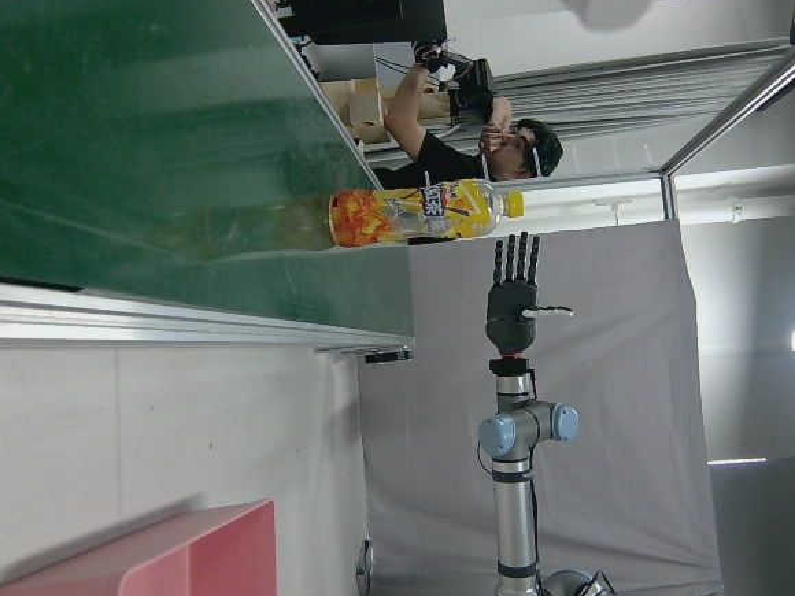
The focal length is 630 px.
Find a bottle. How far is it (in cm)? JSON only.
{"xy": [461, 208], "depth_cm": 78.1}
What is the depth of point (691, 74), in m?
2.745
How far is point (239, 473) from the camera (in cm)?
90.1
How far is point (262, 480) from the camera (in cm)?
98.2
